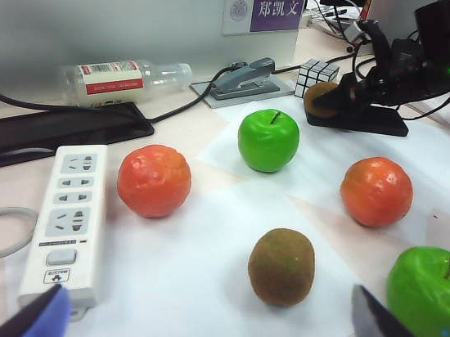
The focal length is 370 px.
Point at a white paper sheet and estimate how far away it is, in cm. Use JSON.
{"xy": [439, 160], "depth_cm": 56.6}
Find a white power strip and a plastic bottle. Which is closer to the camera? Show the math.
White power strip: pixel (65, 249), depth ≈ 31.3 cm
Plastic bottle: pixel (136, 81), depth ≈ 56.2 cm
Comparison: 31.3 < 56.2
Closer: white power strip
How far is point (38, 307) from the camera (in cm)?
8.2
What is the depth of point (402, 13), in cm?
92.1
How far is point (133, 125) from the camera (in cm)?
52.9
